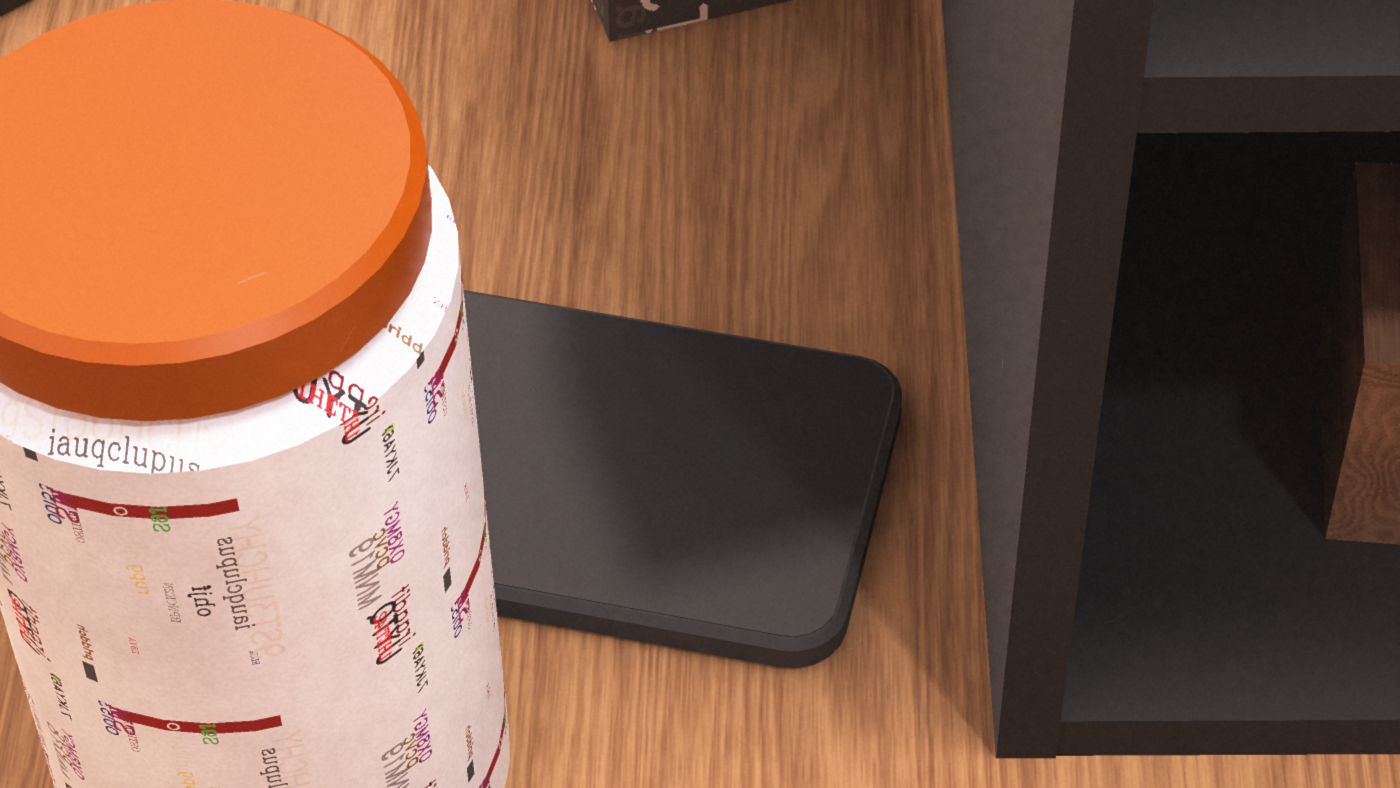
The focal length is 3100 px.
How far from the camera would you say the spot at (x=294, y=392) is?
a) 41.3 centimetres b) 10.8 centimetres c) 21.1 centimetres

a)

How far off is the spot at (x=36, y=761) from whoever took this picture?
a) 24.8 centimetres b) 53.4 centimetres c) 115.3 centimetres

b)

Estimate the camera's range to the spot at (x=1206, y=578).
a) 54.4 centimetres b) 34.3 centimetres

a)

